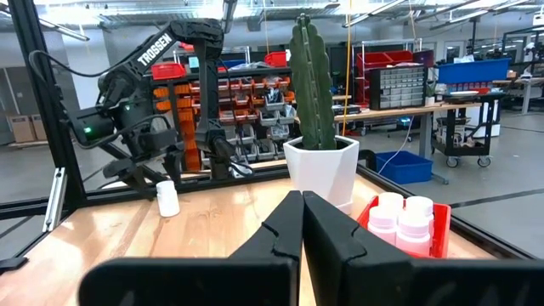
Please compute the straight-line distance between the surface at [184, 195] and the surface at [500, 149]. approx 4.237 metres
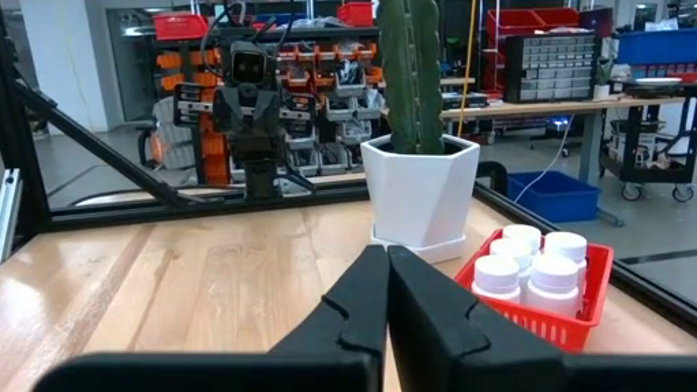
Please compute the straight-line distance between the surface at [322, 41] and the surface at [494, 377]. approx 2.485 metres
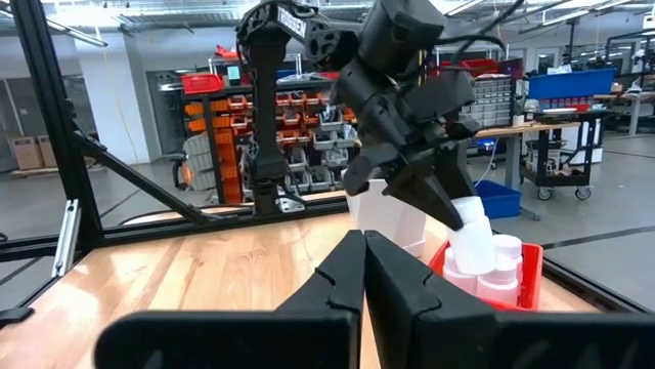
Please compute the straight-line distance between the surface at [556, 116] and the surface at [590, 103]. approx 0.397 metres
